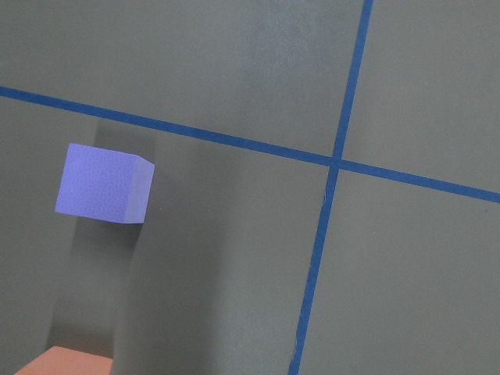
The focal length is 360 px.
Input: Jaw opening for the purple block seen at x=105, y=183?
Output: 7.8 cm
